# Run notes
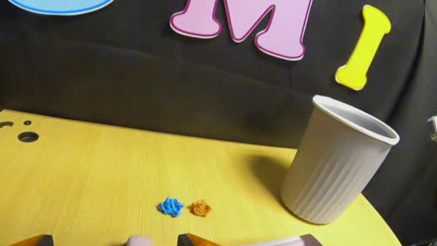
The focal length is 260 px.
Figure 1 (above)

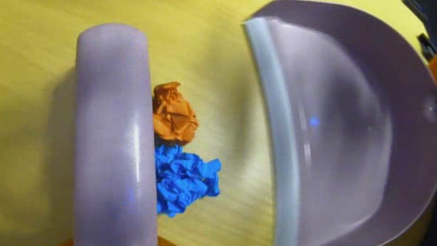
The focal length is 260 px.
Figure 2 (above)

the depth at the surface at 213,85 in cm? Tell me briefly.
19.6 cm, roughly.
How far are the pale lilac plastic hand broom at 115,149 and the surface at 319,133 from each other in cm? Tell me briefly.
That's roughly 17.9 cm.
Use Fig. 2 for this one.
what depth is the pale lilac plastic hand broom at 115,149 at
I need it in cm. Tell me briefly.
I'd say 10.2 cm.
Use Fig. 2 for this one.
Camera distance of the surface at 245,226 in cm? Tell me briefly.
17.9 cm.
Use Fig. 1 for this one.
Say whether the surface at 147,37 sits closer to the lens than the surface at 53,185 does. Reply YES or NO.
NO
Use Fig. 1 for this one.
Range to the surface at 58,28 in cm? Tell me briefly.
The depth is 41.4 cm.
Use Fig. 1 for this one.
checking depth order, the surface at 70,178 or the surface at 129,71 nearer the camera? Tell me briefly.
Pretty sure it's the surface at 70,178.
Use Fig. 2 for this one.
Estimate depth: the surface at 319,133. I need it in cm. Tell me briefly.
21.9 cm or so.
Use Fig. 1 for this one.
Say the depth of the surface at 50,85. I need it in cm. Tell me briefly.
It's roughly 48.2 cm from the lens.
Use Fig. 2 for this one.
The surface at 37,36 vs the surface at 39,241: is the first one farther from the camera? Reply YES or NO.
YES
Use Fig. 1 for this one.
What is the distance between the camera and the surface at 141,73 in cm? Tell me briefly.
Its depth is about 53.7 cm.
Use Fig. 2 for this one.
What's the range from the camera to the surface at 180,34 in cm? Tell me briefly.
It's roughly 19.9 cm from the lens.
